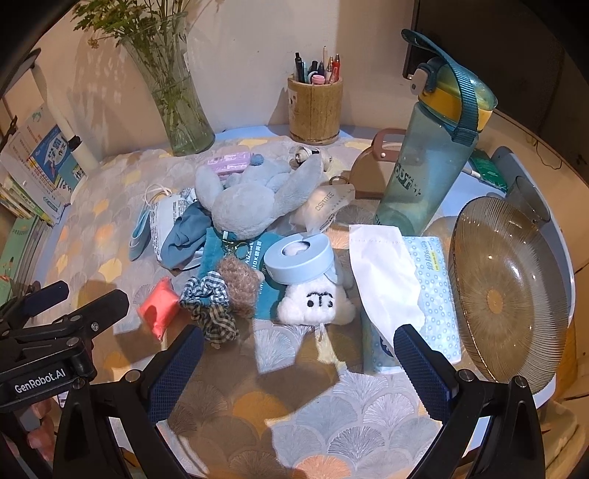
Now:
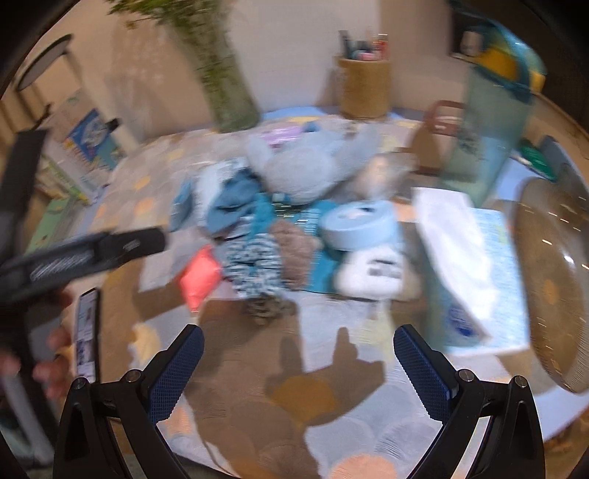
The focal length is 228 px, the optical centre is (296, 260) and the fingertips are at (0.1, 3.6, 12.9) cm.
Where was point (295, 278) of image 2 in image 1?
[243, 309]
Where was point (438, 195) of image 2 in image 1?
[371, 231]
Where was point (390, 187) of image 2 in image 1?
[329, 220]
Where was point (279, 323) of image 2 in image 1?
[233, 348]
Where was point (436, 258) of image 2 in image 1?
[363, 294]
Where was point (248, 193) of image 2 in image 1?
[199, 228]
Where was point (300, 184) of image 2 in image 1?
[244, 223]
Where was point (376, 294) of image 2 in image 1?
[314, 322]
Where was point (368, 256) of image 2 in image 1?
[305, 289]
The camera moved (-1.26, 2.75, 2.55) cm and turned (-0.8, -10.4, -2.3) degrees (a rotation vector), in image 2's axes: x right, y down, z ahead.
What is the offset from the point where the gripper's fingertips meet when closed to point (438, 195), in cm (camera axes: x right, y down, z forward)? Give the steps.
In image 1: (371, 231)
Lens distortion: too large to triangulate
Depth ≈ 15.5 cm
Right of the camera ≈ 11.6 cm
Down from the camera ≈ -5.3 cm
Offset = (right, down, depth) − fingertips = (11.6, -5.3, 15.5) − (0.1, 3.6, 12.9) = (11.5, -8.9, 2.6) cm
Would closing now pinch that exact spot? no
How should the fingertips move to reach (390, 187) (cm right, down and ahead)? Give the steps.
In image 1: (329, 220)
Lens distortion: too large to triangulate
Depth ≈ 19.1 cm
Right of the camera ≈ 8.7 cm
Down from the camera ≈ -6.8 cm
Offset = (right, down, depth) − fingertips = (8.7, -6.8, 19.1) − (0.1, 3.6, 12.9) = (8.6, -10.4, 6.2) cm
Would closing now pinch that exact spot? no
